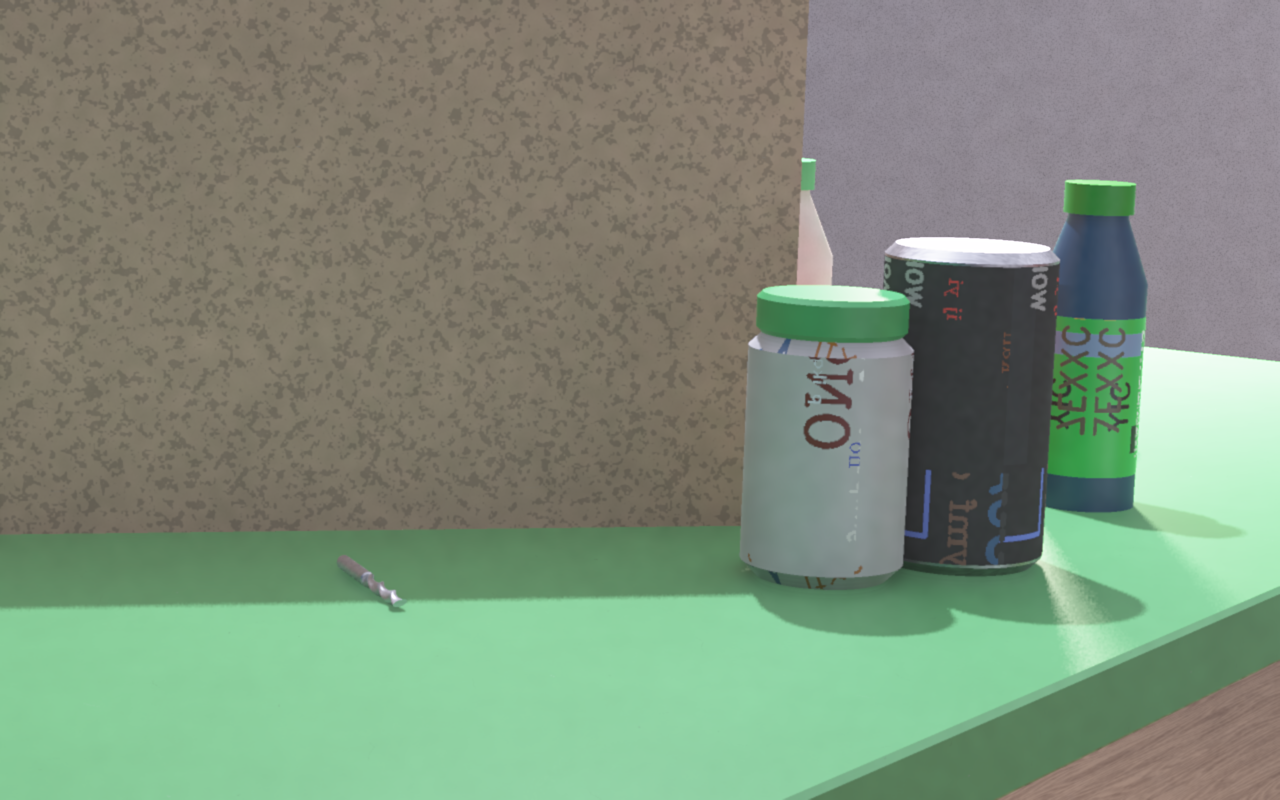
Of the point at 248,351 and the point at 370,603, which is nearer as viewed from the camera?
the point at 370,603

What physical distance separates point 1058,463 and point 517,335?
9.86 inches

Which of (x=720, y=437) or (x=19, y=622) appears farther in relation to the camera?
(x=720, y=437)

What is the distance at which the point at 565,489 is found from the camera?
1.02 metres

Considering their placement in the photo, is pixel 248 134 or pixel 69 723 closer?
pixel 69 723

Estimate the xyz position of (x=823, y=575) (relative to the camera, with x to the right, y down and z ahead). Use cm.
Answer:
(6.6, 6.3, 91.8)

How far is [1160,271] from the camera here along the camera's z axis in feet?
16.66

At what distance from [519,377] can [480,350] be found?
0.02 m

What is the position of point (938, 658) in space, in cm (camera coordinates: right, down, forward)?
(9.7, 8.4, 83.1)

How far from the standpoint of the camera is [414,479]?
3.289ft

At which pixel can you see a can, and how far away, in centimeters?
(977, 400), 94.2 centimeters

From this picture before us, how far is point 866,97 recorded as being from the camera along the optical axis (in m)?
5.73

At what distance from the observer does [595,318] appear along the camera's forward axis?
1009 mm

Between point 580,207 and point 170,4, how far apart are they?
0.17 metres

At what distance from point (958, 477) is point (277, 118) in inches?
11.45

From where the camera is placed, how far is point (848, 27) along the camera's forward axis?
226.89 inches

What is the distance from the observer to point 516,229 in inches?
39.23

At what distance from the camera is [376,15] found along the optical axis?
971 millimetres
